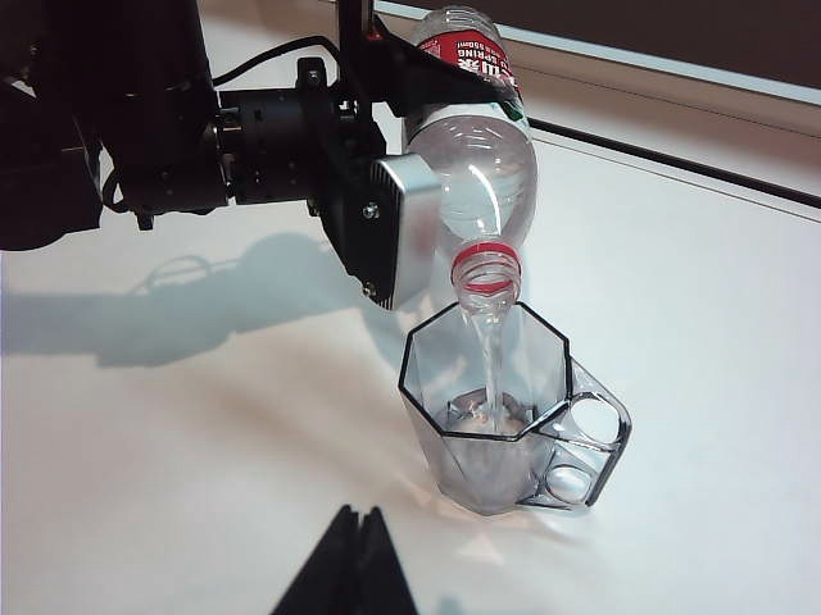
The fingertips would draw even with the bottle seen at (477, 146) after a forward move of 0.213 m.
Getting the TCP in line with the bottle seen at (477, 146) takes 0.033 m to the right and 0.002 m up.
